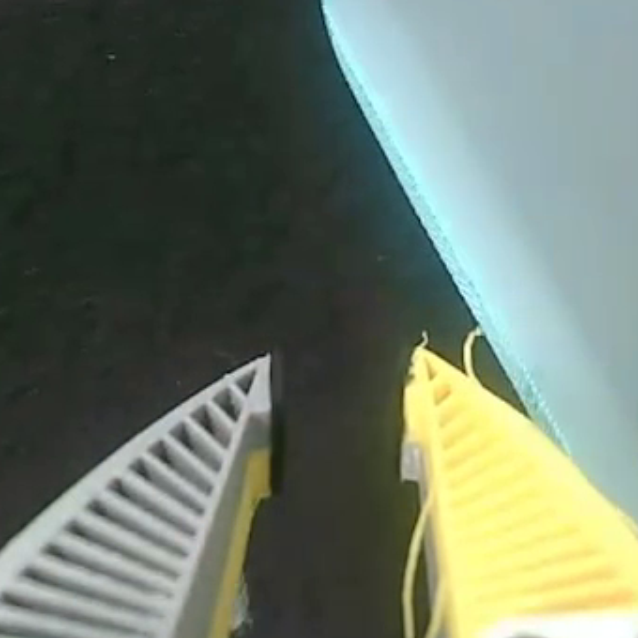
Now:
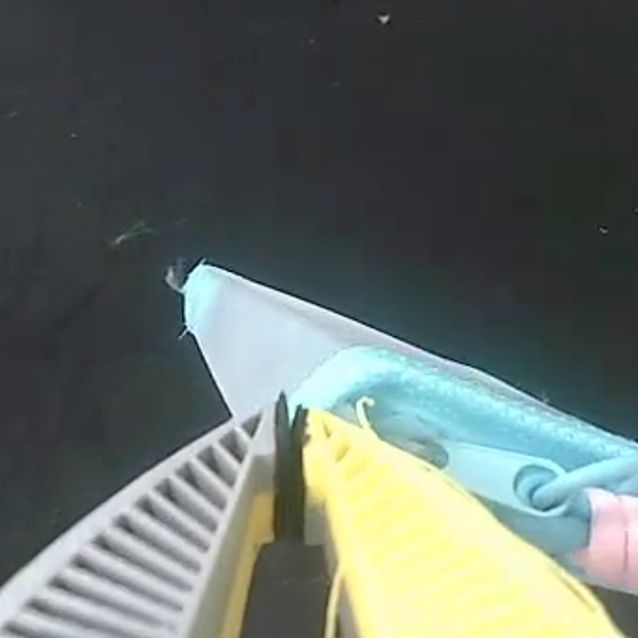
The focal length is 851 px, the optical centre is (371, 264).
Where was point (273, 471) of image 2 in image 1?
on the gripper
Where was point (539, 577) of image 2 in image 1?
on the gripper
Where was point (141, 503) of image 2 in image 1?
on the gripper
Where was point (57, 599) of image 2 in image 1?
on the gripper
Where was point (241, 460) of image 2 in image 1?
on the gripper
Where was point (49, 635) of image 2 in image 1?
on the gripper
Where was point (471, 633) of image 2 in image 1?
on the gripper
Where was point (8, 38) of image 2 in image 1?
out of view
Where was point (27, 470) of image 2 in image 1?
out of view
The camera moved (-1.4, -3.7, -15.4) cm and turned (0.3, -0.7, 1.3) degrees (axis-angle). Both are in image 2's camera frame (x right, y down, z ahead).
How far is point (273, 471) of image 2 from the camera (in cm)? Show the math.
Match in image 1: it moves with the camera, so can't triangulate
Depth ≈ 11.8 cm
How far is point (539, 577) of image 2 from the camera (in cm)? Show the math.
Match in image 1: it moves with the camera, so can't triangulate
Depth ≈ 8.9 cm
